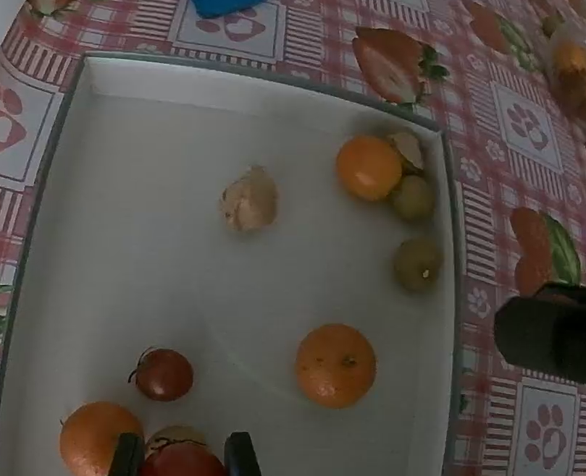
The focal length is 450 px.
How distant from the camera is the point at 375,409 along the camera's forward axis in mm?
214

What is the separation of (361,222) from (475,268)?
0.083m

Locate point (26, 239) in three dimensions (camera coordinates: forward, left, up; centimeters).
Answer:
(16.4, 11.1, 0.4)

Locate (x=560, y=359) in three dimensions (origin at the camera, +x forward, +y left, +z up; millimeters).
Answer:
(91, -66, -24)

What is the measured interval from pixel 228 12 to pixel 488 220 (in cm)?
21.9

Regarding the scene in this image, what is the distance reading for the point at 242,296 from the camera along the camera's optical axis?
0.213 m

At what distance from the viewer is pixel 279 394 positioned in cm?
20.1

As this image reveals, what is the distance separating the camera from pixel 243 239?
223 millimetres

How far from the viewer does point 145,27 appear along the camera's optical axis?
26.4 centimetres

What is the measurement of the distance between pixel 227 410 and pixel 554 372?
146 millimetres

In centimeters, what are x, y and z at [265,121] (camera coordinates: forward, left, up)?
(25.4, 1.3, 6.8)

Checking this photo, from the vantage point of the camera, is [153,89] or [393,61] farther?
[393,61]

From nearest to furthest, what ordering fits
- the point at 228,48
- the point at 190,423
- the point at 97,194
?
the point at 190,423 < the point at 97,194 < the point at 228,48

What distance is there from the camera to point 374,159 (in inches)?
9.18

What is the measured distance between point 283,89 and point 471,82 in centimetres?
18.7

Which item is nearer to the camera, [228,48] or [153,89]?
[153,89]

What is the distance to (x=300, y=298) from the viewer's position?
0.725 feet

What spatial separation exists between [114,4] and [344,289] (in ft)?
0.790

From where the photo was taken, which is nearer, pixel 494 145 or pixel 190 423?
pixel 190 423

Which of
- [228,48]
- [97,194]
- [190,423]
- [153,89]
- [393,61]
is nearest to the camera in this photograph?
[190,423]

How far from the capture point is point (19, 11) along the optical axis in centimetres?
20.2

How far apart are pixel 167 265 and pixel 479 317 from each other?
184mm

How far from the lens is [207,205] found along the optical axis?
8.85 inches
